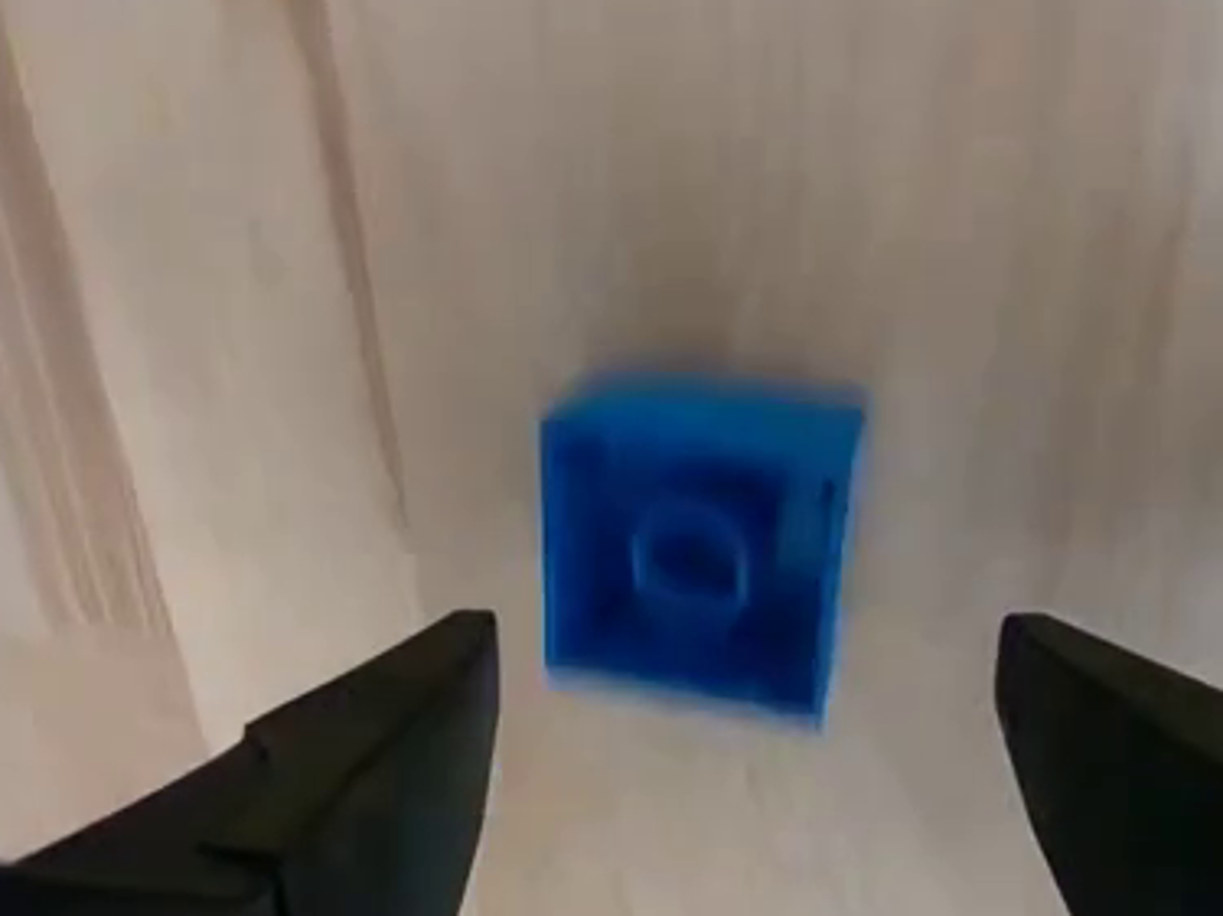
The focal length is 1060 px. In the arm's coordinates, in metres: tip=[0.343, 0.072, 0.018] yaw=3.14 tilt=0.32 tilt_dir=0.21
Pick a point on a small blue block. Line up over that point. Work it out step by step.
Small blue block: at (699, 467)
Where the gripper would land: (777, 610)
Offset right in the picture ~ -0.009 m
Offset up in the picture ~ 0.016 m
Picture right, in the arm's axes = (cos(yaw), sin(yaw)) = (cos(3.14), sin(3.14)) = (-1.000, 0.002)
Picture up, in the arm's axes = (-sin(yaw), cos(yaw)) = (-0.002, -1.000)
Move = offset right * picture right + offset up * picture up = -0.009 * (-1.000, 0.002) + 0.016 * (-0.002, -1.000) = (0.009, -0.016) m
Goal = tip + move = (0.343, 0.072) + (0.009, -0.016) = (0.352, 0.056) m
Distance to move = sqrt(0.009**2 + (-0.016)**2) = 0.018 m
Lined up before the move (within 0.02 m)? 0.018 < 0.02, so yes
